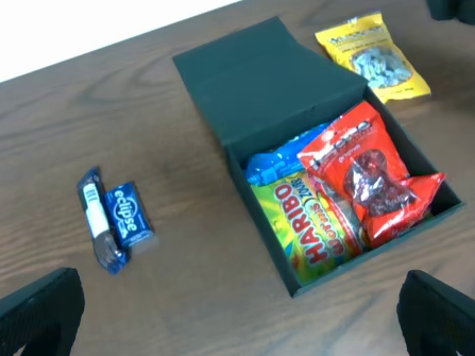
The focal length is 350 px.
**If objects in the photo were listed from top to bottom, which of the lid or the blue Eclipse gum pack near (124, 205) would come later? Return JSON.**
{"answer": "the blue Eclipse gum pack"}

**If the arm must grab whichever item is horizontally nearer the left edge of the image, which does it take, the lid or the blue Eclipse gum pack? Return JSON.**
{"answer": "the blue Eclipse gum pack"}

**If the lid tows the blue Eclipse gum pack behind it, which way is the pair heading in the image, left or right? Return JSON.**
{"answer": "right"}

